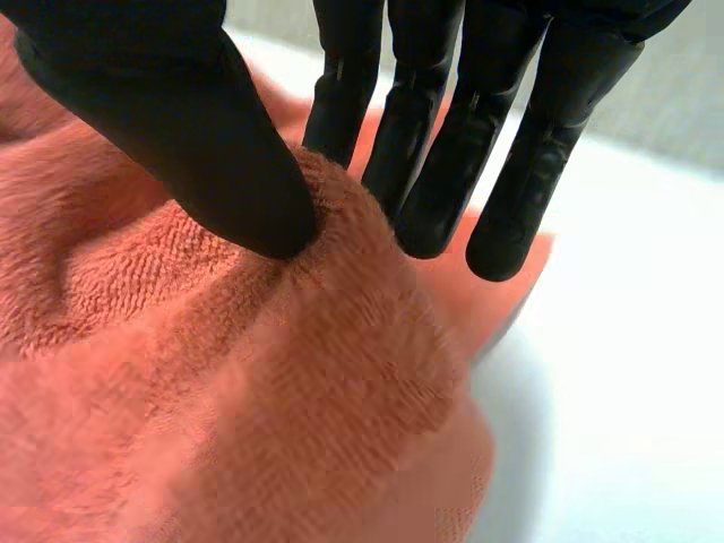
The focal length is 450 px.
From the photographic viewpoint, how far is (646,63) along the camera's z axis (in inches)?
21.47

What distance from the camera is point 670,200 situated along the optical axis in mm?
509

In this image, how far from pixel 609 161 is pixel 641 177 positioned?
44mm

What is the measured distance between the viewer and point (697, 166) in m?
0.556

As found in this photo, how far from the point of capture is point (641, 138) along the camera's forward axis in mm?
577

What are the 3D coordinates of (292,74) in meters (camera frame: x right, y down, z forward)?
(-0.106, -0.314, 0.721)

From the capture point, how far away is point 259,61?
758mm

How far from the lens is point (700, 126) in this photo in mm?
539

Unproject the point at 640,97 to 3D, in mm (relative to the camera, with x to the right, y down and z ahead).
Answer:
(360, -216, 562)

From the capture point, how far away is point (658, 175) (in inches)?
21.77

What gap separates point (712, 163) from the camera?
1.793 ft

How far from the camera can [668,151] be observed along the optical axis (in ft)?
1.859

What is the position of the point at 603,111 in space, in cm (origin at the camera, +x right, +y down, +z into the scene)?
(32.7, -20.9, 58.9)
